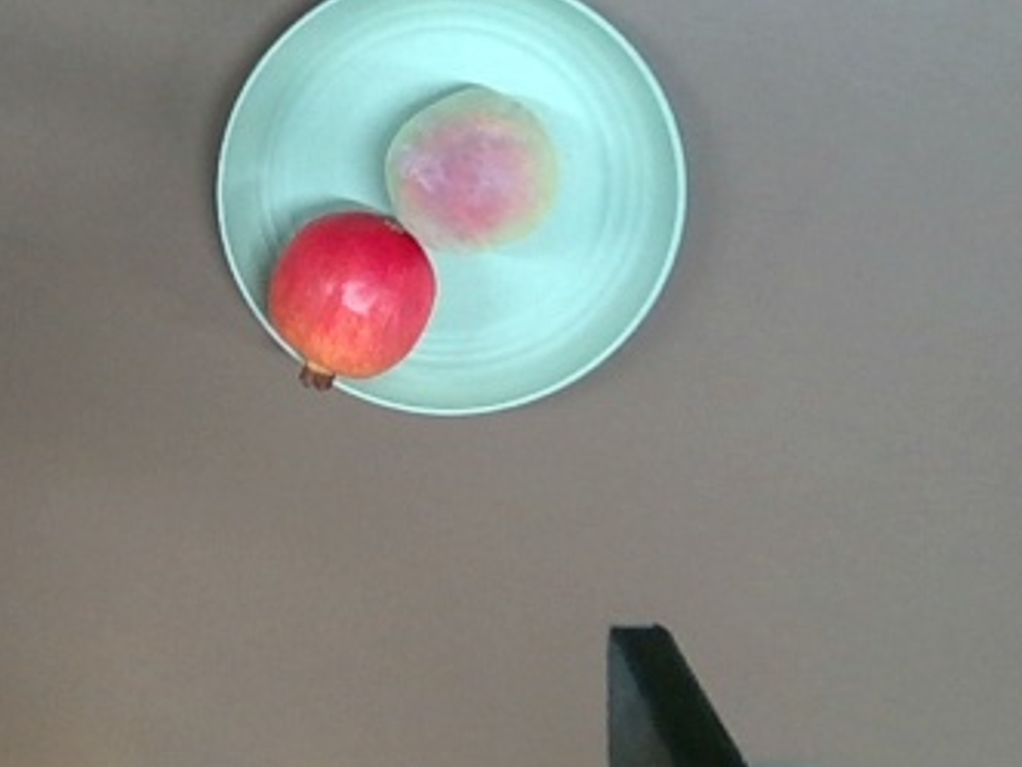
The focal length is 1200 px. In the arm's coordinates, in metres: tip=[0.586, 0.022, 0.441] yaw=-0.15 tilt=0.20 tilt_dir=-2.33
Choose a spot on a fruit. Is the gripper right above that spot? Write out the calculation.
Fruit: pixel (352, 288)
Going straight down, the gripper lands at: (406, 91)
Error right in the picture ≈ -0.021 m
Error up in the picture ≈ -0.079 m
Picture right, in the arm's axes = (cos(yaw), sin(yaw)) = (cos(-0.15), sin(-0.15)) = (0.989, -0.149)
Picture up, in the arm's axes = (-sin(yaw), cos(yaw)) = (0.149, 0.989)
Move = error right × picture right + error up × picture up = -0.021 × (0.989, -0.149) + (-0.079) × (0.149, 0.989) = (-0.033, -0.075) m
Goal = tip + move = (0.586, 0.022) + (-0.033, -0.075) = (0.553, -0.053) m
Length of the move = √((-0.033)² + (-0.075)²) = 0.082 m
Lined up (within 0.02 m)? 0.082 ≥ 0.02, so no
